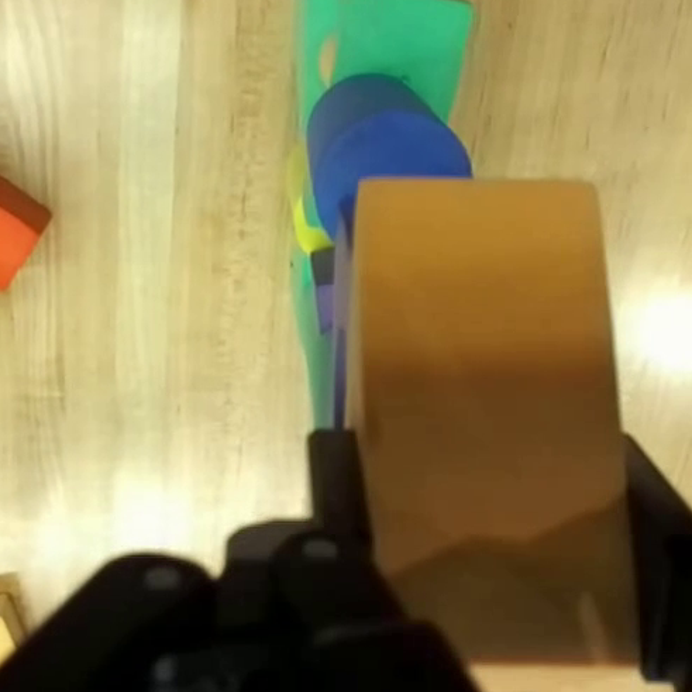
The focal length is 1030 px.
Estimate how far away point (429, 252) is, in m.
0.165
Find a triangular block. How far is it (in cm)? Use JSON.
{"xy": [482, 331], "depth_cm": 15.8}
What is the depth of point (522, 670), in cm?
13.8
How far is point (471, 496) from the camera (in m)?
0.147
